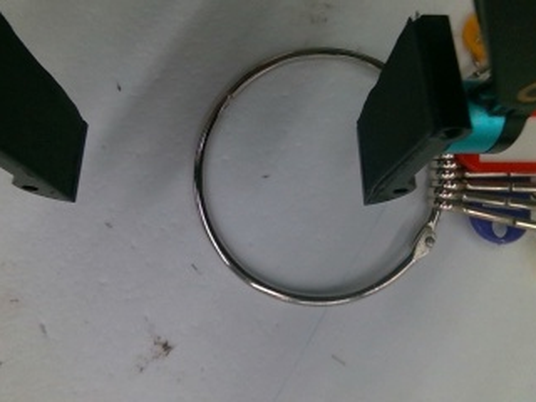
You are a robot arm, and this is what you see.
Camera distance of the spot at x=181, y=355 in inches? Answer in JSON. {"value_in": 4.6}
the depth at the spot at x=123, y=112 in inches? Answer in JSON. {"value_in": 4.8}
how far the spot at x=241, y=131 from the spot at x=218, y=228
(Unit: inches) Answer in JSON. {"value_in": 1.3}
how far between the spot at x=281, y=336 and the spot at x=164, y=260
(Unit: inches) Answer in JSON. {"value_in": 1.8}
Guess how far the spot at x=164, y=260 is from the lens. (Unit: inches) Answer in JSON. {"value_in": 4.7}
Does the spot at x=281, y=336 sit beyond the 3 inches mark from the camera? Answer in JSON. {"value": true}
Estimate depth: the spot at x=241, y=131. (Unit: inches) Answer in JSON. {"value_in": 4.9}
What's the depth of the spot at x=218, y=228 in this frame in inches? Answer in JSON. {"value_in": 4.8}
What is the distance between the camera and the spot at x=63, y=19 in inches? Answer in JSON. {"value_in": 4.8}
